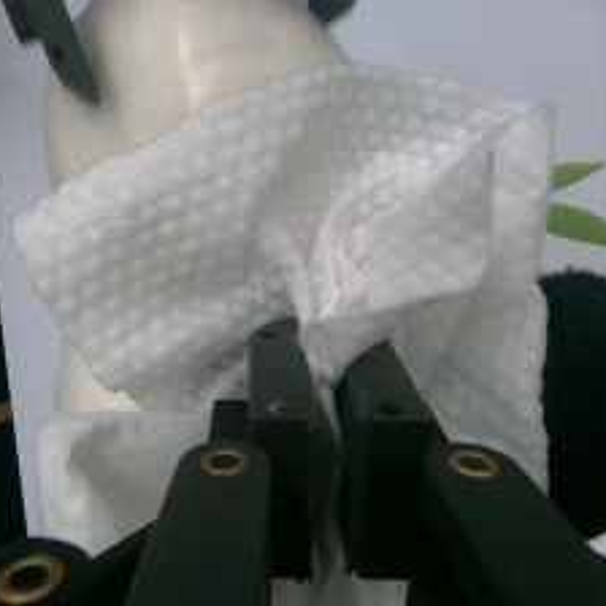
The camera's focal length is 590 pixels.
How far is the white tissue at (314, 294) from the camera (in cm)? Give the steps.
Physical size ≈ 8.5 cm
Edge pixels: (64, 331), (538, 261)
Size in the image = √((538 − 64)² + (331 − 261)²) = 479 px
Distance = focal length × physical size ÷ size in the image = 590 × 8.5 ÷ 479 = 10.5 cm
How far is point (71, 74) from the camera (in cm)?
13.3
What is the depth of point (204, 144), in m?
0.101
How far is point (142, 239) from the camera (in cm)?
10.4
